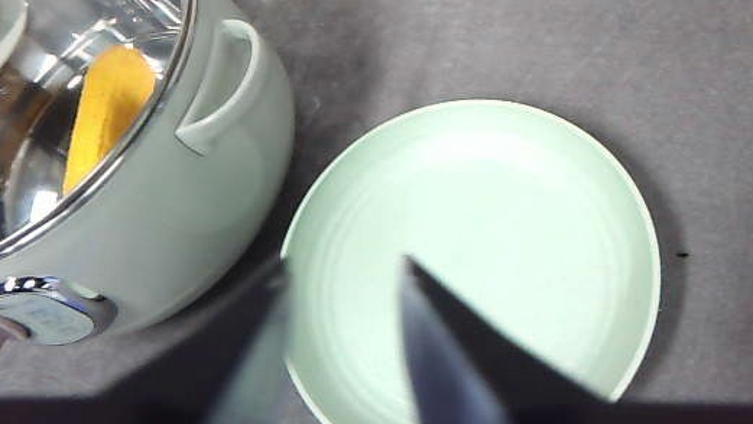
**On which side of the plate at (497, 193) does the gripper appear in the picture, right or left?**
left

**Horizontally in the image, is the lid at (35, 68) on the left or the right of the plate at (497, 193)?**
left

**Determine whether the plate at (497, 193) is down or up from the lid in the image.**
down

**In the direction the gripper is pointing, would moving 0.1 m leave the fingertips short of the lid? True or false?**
true

